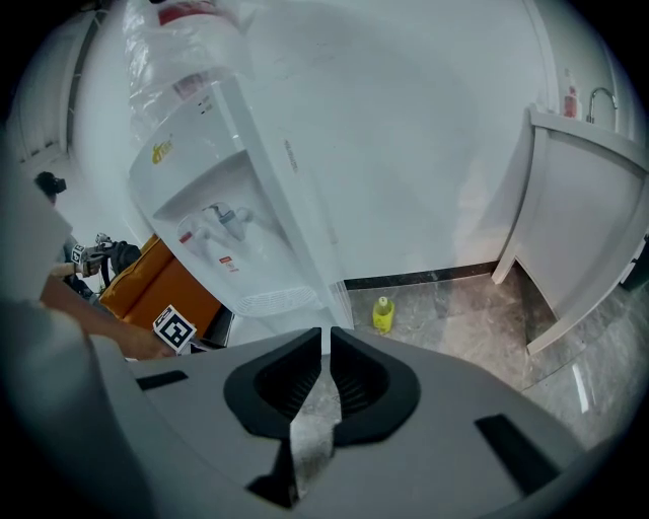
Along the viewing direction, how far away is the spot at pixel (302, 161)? 366mm
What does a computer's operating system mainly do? Manages hardware and runs programs
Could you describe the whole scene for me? The view is through a wide fisheye lens above a grey gripper with black parts, facing a white wall and a tilted-looking white water dispenser. A yellow-green bottle stands on the grey, marble-like floor, and a white counter with a curved tap is on the right. On the left there is an orange-brown piece of furniture, along with part of someone's arm and a square black-and-white tag.
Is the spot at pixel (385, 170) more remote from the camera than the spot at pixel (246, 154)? yes
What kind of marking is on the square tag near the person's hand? A black-and-white square code pattern
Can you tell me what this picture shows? A fisheye view over a gripper shows a white water dispenser against a white wall, with a yellow-green bottle on the grey floor beside it.
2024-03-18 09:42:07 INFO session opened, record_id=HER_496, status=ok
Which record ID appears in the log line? The record ID is HER_496.
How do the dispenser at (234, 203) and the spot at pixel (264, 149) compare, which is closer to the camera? the spot at pixel (264, 149)
